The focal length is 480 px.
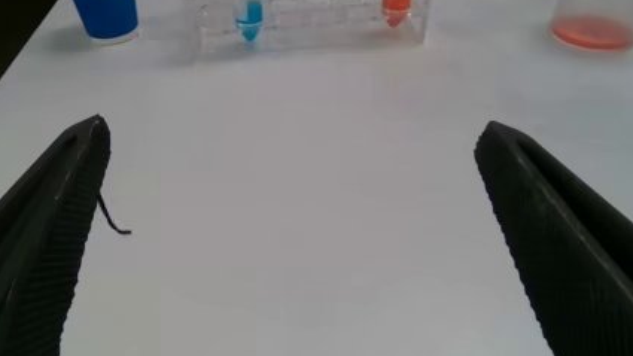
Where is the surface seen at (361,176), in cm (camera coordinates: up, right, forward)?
(0.1, 3.1, 35.7)

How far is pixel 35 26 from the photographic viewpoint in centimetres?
227.9

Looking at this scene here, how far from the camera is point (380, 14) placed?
48.7 cm

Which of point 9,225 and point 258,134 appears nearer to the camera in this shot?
point 9,225

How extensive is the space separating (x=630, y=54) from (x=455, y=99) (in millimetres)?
185

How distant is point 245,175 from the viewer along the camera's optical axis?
0.357 meters

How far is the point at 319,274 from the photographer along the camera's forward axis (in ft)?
0.973

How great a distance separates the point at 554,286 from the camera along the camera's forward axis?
9.2 cm

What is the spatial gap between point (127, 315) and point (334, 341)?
0.119 metres

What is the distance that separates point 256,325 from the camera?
0.891ft

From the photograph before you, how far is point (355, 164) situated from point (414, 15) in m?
0.202

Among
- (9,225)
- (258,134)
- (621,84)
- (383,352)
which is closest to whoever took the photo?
(9,225)

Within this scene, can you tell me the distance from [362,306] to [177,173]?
16.8 centimetres

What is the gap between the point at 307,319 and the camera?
27.5 cm

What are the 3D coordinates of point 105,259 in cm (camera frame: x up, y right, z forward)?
(-5.3, -13.7, 29.9)

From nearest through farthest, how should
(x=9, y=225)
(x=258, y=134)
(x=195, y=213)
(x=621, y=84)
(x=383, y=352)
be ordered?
(x=9, y=225)
(x=383, y=352)
(x=195, y=213)
(x=258, y=134)
(x=621, y=84)

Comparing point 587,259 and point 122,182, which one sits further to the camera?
point 122,182

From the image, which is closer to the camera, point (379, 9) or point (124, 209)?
point (124, 209)

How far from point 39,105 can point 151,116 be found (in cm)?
11.8

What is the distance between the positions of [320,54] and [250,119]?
122 millimetres

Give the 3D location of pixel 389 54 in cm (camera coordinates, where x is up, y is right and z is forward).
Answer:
(12.2, 7.0, 48.2)

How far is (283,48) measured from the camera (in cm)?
48.8

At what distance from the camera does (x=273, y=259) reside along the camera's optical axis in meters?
0.304
